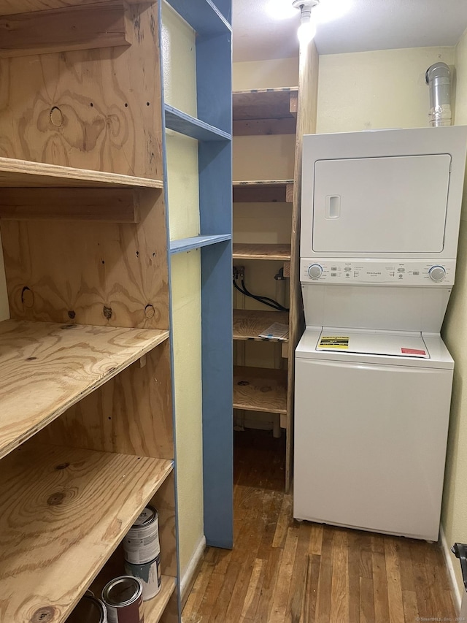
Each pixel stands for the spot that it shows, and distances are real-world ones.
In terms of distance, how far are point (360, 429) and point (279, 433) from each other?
3.68 ft

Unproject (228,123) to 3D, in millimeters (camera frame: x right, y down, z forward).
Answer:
(-17, -689, 1701)

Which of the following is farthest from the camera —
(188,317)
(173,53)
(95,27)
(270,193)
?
(270,193)

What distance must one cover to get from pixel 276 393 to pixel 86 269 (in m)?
1.66

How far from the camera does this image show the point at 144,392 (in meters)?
1.25

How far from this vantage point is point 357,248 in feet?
7.02

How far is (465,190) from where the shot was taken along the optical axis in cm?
205

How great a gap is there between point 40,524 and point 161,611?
459mm

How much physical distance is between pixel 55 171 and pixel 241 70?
7.74ft

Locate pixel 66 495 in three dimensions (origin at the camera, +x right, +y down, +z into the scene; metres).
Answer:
(-0.42, 0.46, 1.15)

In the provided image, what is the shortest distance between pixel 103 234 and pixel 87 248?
0.18 ft

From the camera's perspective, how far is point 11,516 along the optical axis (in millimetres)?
1073

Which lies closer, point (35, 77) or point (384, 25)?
point (35, 77)

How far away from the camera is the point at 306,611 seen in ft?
5.88

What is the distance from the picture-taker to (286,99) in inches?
90.2

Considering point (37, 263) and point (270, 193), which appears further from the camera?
point (270, 193)

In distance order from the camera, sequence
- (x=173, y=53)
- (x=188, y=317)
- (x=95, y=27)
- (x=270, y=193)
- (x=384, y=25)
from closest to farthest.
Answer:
(x=95, y=27) → (x=173, y=53) → (x=188, y=317) → (x=384, y=25) → (x=270, y=193)

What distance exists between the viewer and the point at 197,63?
65.9 inches

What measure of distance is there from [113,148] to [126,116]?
3.2 inches

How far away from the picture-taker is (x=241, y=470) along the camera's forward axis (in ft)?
8.96

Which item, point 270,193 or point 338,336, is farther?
point 270,193

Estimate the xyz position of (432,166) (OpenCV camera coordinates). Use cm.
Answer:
(85, -62, 199)

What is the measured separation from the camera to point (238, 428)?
10.6ft
